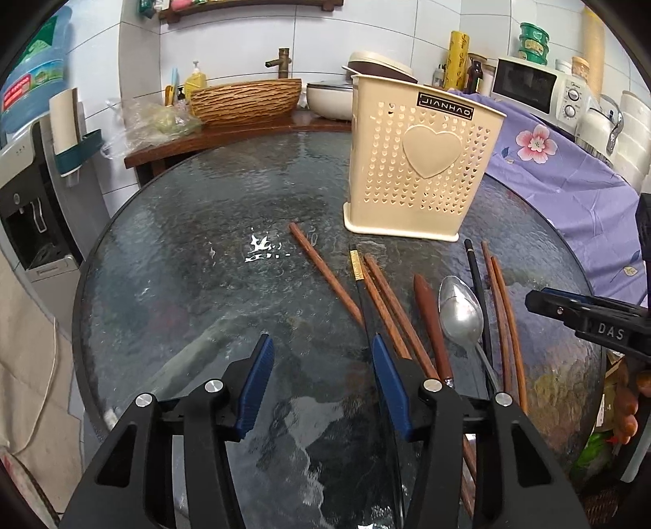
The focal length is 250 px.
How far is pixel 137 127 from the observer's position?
1.615 feet

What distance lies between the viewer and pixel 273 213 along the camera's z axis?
278 mm

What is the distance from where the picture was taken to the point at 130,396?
11.8 centimetres

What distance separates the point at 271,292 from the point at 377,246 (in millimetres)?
116

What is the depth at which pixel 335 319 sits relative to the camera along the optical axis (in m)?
0.180

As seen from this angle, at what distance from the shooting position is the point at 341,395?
140 millimetres

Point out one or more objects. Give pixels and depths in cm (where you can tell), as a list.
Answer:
- brown-handled utensil (431,321): 16.8 cm
- water dispenser (28,195)
- microwave (537,89)
- gold band (357,265)
- cream perforated utensil holder (418,162): 19.6 cm
- round glass table (195,252)

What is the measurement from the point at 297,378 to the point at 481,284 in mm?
191

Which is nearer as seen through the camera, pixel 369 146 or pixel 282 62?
pixel 369 146

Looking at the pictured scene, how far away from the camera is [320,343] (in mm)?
166

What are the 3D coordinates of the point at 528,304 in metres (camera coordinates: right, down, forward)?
(0.171, 0.026, 0.157)

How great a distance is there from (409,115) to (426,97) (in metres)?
0.022

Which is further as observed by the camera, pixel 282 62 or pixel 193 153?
pixel 282 62

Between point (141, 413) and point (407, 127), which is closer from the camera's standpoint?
point (141, 413)

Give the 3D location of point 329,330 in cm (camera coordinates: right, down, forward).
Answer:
(0.3, 4.0, 17.4)

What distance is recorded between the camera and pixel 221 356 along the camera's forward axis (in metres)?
0.152

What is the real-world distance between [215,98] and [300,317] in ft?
2.327

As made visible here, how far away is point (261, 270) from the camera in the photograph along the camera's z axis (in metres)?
0.211
